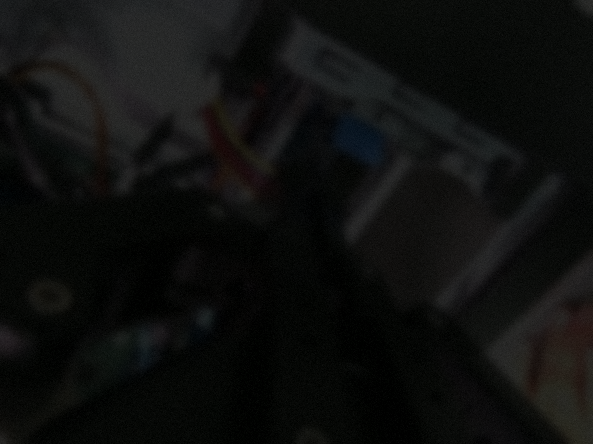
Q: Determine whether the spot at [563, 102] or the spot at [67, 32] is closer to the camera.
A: The spot at [563, 102].
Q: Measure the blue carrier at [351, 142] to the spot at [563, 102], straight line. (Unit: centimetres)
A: Approx. 5.9 centimetres.
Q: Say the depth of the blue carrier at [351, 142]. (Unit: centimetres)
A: Approx. 15.6 centimetres.
